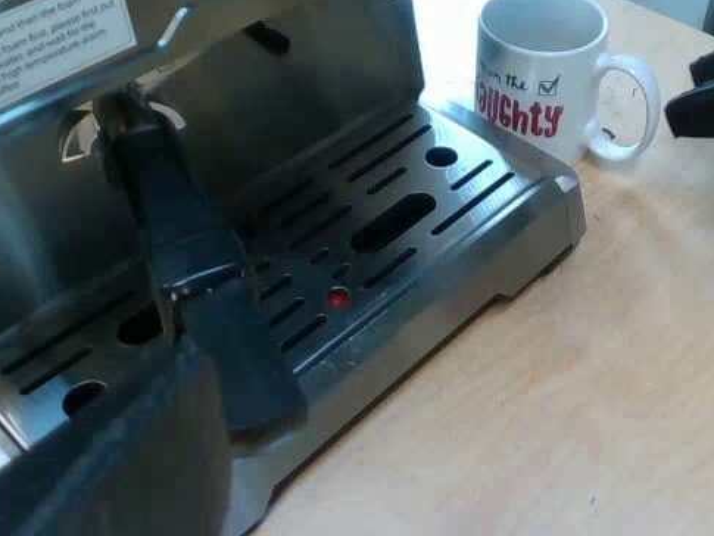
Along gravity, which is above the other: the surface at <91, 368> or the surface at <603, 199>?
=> the surface at <91, 368>
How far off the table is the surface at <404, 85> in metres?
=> approx. 0.064 meters
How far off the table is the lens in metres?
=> approx. 0.373 meters
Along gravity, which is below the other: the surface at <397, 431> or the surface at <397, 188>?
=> the surface at <397, 431>
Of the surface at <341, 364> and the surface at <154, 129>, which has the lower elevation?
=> the surface at <341, 364>
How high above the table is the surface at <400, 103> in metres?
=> approx. 0.054 meters
